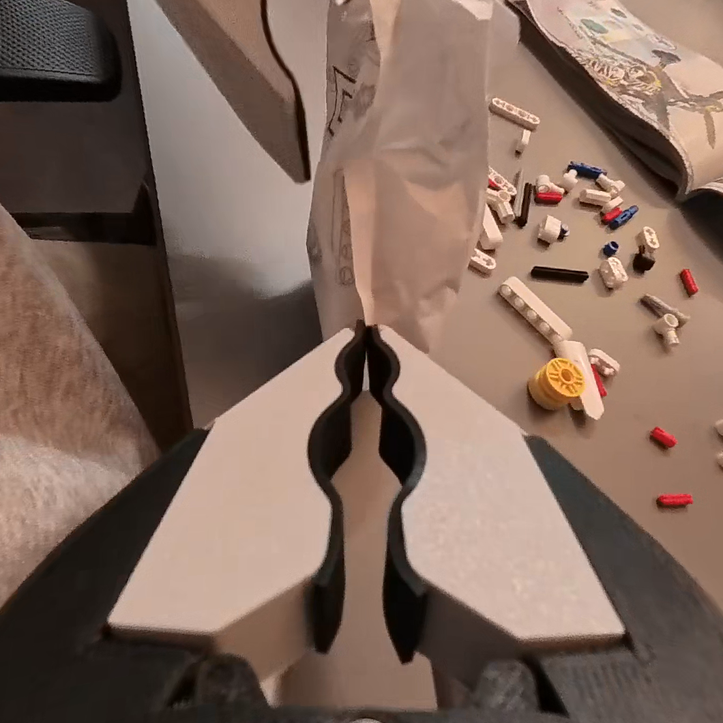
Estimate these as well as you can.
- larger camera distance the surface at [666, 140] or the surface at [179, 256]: the surface at [666, 140]
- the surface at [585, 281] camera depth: 27.7 cm
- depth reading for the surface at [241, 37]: 13.6 cm
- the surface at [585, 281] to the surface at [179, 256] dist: 19.4 cm
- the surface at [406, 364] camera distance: 11.5 cm
